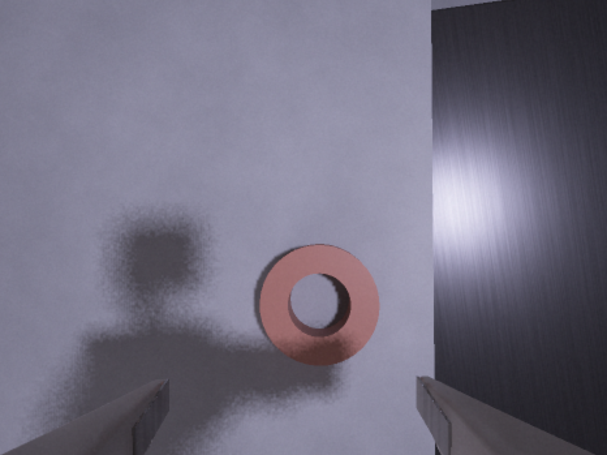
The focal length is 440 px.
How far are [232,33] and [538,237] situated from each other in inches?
8.00

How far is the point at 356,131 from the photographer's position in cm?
24.2

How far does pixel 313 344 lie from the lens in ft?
0.73

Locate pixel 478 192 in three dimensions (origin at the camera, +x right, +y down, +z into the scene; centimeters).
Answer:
(9.6, -1.9, 23.9)

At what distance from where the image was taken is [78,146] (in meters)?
0.25

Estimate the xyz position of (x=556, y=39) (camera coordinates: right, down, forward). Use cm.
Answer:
(13.9, -10.3, 23.8)

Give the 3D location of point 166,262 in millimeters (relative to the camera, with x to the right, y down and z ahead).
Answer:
(-76, 19, 247)

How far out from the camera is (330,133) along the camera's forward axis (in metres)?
0.24

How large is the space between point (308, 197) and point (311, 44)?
0.09m

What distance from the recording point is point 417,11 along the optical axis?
241mm

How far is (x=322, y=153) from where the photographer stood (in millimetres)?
243

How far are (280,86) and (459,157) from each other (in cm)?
10.6

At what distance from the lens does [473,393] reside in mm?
239

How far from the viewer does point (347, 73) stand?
0.796 feet

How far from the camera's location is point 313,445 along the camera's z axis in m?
0.24
